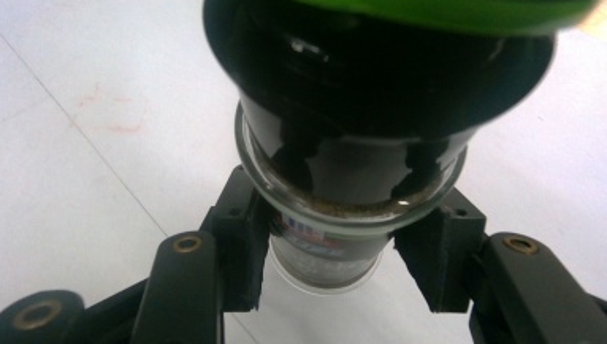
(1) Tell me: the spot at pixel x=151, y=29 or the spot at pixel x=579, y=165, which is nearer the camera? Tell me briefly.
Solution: The spot at pixel x=579, y=165, I think.
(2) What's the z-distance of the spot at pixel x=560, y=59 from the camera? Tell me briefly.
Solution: Maybe 9.1 inches.
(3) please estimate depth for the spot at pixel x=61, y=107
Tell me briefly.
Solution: It's roughly 8.2 inches from the lens.
